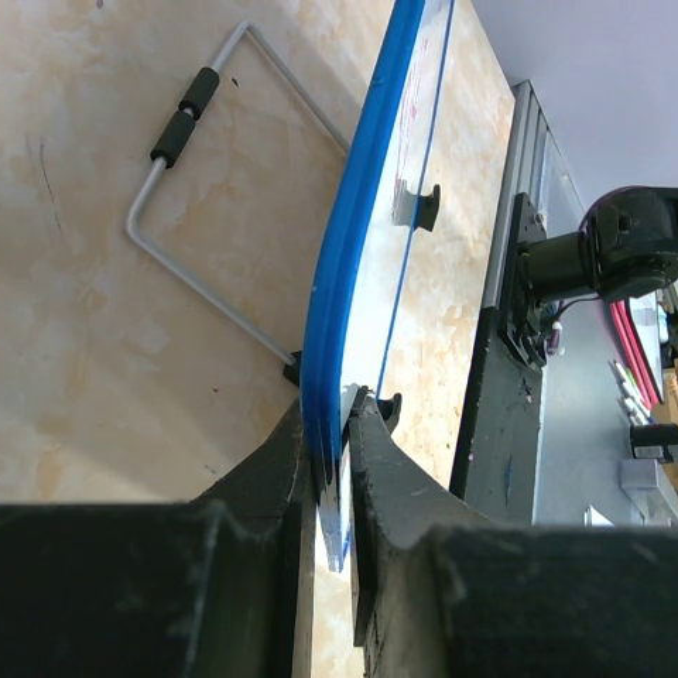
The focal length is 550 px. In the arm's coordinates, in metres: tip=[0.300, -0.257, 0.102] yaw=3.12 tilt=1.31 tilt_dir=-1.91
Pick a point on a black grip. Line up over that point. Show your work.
Black grip: pixel (202, 88)
Spot straight below the gripper: (150, 437)
Offset right in the image ≈ 0.005 m
Offset up in the image ≈ 0.157 m
Image right, in the arm's axes = (cos(yaw), sin(yaw)) = (cos(3.12), sin(3.12)) = (-1.000, 0.022)
Image up, in the arm's axes = (-sin(yaw), cos(yaw)) = (-0.022, -1.000)
Move = offset right * image right + offset up * image up = 0.005 * (-1.000, 0.022) + 0.157 * (-0.022, -1.000) = (-0.008, -0.157) m
Target = tip + move = (0.300, -0.257) + (-0.008, -0.157) = (0.292, -0.414) m
Length of the move = sqrt((-0.008)^2 + (-0.157)^2) = 0.157 m
Already lined up (within 0.02 m)? 0.157 >= 0.02, so no
